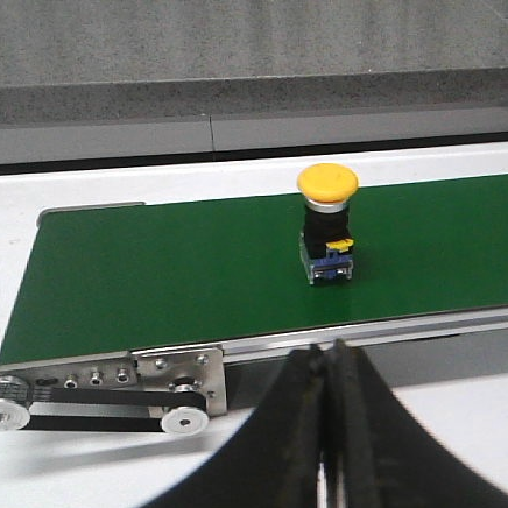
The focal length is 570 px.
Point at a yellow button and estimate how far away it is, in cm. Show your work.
Position in the image: (325, 183)
Edges: (297, 183), (358, 183)
Apparent size = 358 − 297 = 61 px
Physical size ≈ 3.7 cm
Distance from the camera = focal length × physical size ÷ apparent size = 570 × 3.7 ÷ 61 = 34.6 cm
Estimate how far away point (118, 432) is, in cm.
37.3
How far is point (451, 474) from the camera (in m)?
0.069
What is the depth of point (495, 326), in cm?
38.3
